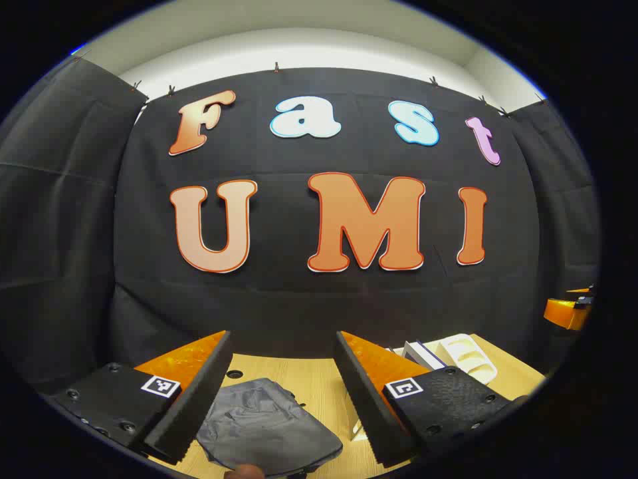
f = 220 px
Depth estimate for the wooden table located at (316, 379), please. About 22.1 inches.
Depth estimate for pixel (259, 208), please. About 24.5 inches.
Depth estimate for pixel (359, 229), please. About 24.3 inches.
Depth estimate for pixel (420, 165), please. About 23.3 inches.
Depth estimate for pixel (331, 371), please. About 23.9 inches.
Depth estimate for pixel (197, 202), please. About 23.9 inches.
